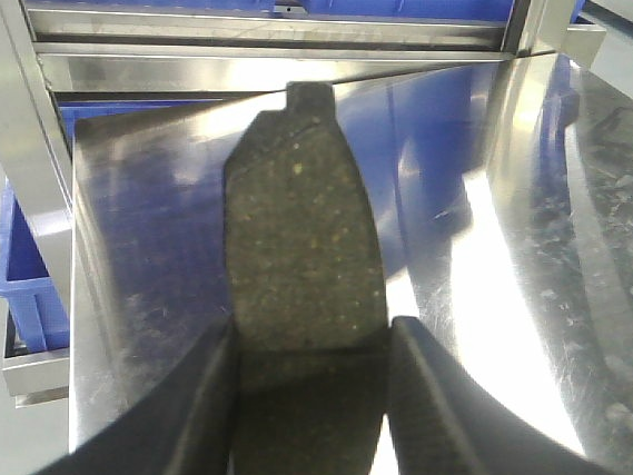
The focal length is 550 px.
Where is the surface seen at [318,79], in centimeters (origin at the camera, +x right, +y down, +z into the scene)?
(0.2, -18.7, 64.3)

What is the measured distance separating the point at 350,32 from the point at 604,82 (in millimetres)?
316

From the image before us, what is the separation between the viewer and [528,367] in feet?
1.186

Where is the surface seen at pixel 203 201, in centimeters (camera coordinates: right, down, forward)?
(-9.9, -3.1, 47.5)

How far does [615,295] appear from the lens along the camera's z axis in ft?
1.350

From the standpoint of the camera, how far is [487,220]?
0.470 metres

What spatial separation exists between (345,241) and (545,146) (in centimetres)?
51.6

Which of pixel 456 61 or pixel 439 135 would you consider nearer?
pixel 439 135

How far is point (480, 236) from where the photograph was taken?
0.455 meters

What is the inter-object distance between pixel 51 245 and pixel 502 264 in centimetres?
51.4

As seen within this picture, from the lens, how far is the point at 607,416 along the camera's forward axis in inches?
13.31

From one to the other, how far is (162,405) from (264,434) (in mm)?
39

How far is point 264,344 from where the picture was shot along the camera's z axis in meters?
0.112

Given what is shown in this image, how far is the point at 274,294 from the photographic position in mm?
111

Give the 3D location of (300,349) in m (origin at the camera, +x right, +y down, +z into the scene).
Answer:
(-0.003, 0.023, 0.113)

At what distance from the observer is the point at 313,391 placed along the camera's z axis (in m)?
0.116

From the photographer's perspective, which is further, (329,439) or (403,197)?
(403,197)

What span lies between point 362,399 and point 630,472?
27.4cm

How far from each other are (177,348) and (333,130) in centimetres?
28.9

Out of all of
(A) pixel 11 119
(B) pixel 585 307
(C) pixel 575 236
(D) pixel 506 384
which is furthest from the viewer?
(A) pixel 11 119

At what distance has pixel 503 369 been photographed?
0.359 metres

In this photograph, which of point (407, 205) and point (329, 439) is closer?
point (329, 439)

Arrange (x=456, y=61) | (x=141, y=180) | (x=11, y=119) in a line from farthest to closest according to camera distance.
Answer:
1. (x=456, y=61)
2. (x=11, y=119)
3. (x=141, y=180)
